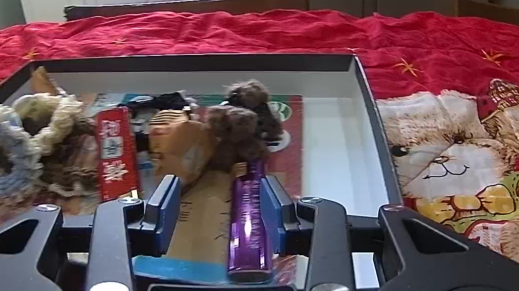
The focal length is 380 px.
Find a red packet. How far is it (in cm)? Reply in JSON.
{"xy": [117, 158], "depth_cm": 21.9}
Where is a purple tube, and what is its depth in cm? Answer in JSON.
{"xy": [249, 224], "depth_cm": 18.0}
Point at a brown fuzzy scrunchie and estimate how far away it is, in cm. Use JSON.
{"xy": [242, 128], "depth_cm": 21.9}
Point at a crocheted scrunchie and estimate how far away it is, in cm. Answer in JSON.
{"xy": [22, 143], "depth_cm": 20.7}
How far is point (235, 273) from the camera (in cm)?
15.6
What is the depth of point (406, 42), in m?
0.40
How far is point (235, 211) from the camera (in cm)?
19.2
